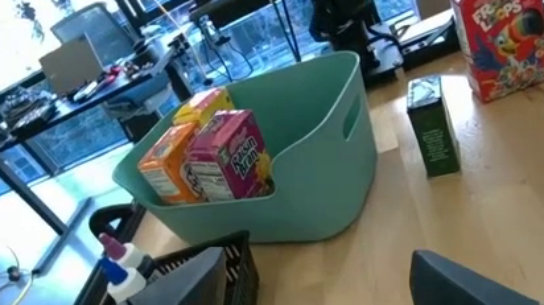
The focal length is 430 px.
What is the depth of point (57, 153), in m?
3.679
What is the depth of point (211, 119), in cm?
45.3
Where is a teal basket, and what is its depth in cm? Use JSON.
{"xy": [304, 98], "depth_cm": 50.4}
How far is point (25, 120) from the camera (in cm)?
212.1
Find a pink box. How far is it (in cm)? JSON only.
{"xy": [227, 157], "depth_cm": 41.7}
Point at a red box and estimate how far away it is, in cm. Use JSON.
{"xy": [498, 1], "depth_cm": 41.6}
